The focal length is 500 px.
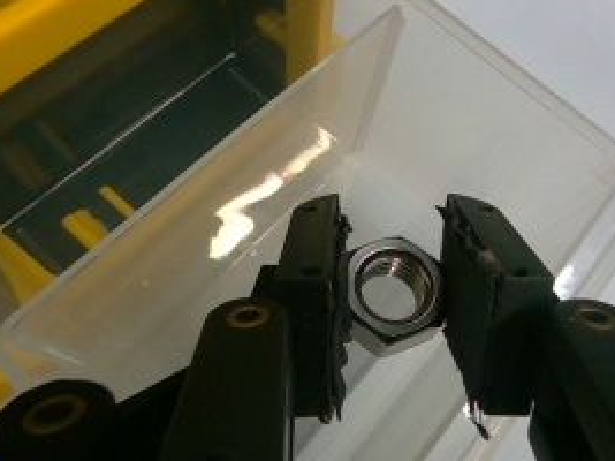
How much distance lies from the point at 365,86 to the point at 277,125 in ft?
0.133

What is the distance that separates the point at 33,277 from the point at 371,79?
126 mm

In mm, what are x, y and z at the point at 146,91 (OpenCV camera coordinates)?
(-59, -51, 187)

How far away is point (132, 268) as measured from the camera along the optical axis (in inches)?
4.63

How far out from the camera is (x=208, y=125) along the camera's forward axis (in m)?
0.196

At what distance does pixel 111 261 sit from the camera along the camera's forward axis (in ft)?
0.350

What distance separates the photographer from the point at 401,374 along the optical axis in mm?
185

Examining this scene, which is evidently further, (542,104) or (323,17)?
(323,17)

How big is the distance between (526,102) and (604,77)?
163mm

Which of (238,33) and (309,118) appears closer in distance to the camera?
(309,118)

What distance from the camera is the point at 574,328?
0.220 feet

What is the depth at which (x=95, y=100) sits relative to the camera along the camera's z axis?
17.5cm

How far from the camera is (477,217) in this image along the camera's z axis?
9.1cm

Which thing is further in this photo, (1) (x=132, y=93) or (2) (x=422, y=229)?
(2) (x=422, y=229)

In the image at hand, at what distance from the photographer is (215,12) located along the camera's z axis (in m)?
0.180

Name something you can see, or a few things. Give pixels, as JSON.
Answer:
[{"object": "clear plastic drawer", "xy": [500, 141]}]

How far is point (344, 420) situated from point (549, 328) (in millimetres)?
123

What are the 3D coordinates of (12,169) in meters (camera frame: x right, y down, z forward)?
(-0.095, -0.020, 0.168)
